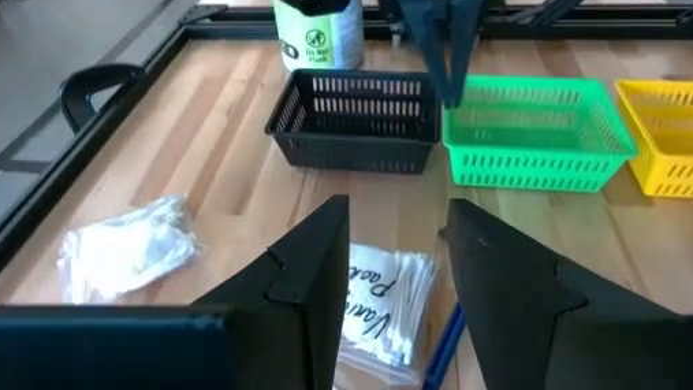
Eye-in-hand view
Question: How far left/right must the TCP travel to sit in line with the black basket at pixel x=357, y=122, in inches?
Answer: left by 0.5 inches

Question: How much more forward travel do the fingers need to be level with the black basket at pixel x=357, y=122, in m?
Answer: approximately 0.386 meters

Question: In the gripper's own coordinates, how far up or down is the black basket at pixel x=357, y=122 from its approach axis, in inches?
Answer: down by 3.5 inches

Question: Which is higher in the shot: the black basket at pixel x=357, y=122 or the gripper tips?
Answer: the black basket at pixel x=357, y=122

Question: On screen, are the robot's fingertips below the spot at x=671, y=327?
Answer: no

